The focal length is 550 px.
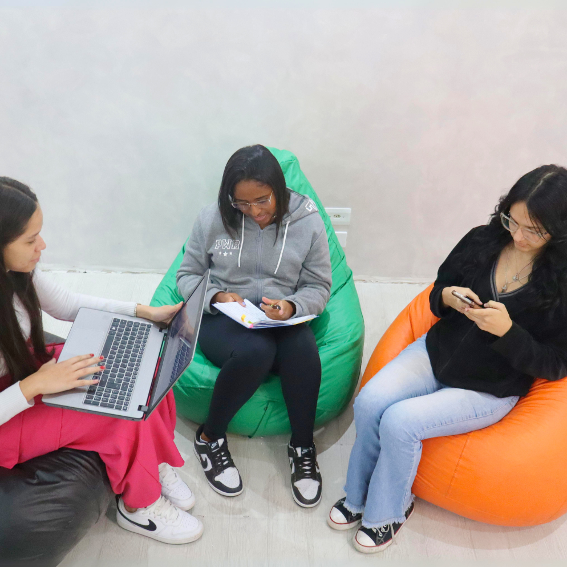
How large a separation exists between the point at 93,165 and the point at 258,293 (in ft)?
3.57

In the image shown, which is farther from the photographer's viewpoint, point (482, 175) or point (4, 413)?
point (482, 175)

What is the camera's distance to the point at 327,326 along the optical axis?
2047 mm

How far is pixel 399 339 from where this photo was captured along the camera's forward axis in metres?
1.94

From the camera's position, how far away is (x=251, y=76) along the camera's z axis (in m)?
2.24

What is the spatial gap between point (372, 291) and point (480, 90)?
1018 mm

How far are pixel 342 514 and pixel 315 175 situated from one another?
1.43 m

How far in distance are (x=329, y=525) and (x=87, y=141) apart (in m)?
1.84

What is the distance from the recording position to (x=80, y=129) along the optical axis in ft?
7.76

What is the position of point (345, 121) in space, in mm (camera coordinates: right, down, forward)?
(261, -688, 2345)

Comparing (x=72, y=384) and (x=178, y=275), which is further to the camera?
(x=178, y=275)

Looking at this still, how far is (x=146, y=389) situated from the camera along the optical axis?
149cm

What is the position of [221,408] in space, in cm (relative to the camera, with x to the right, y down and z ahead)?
(-21, 41, 179)

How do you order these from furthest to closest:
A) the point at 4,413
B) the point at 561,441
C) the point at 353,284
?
the point at 353,284 → the point at 561,441 → the point at 4,413

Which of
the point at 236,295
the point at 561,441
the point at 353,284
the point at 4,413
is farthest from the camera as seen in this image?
the point at 353,284

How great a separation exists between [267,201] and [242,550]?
3.55 ft

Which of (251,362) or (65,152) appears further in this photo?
(65,152)

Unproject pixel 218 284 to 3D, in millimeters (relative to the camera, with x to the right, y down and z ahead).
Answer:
(-235, 5, 1983)

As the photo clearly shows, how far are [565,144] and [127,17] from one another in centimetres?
188

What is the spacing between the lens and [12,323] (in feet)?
4.34

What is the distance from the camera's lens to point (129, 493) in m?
1.57

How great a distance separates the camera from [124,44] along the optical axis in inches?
85.0

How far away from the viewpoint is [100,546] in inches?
63.9
